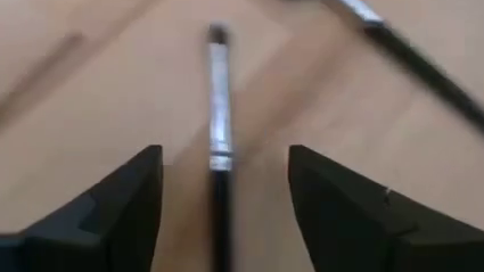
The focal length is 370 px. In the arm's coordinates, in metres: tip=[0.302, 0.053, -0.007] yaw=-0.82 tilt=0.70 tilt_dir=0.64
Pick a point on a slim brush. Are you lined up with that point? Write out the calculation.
Slim brush: at (220, 136)
Where the gripper would land if lowered straight down: (225, 166)
Offset right in the picture ≈ -0.002 m
Offset up in the picture ≈ 0.010 m
Picture right, in the arm's axes = (cos(yaw), sin(yaw)) = (cos(-0.82), sin(-0.82)) = (0.682, -0.731)
Picture up, in the arm's axes = (-sin(yaw), cos(yaw)) = (0.731, 0.682)
Move = offset right × picture right + offset up × picture up = -0.002 × (0.682, -0.731) + 0.010 × (0.731, 0.682) = (0.006, 0.008) m
Goal = tip + move = (0.302, 0.053) + (0.006, 0.008) = (0.308, 0.061) m
Distance to move = √(0.006² + 0.008²) = 0.010 m
Lined up (within 0.02 m)? 0.010 < 0.02, so yes
